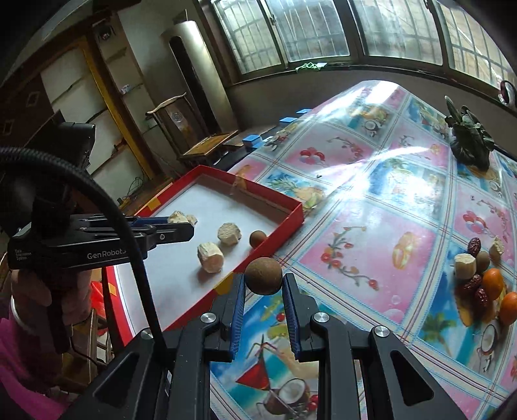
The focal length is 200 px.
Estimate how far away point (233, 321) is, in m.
0.075
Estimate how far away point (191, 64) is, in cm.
124.2
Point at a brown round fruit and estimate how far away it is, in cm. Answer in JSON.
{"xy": [262, 273], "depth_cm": 11.3}
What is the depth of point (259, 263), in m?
0.117
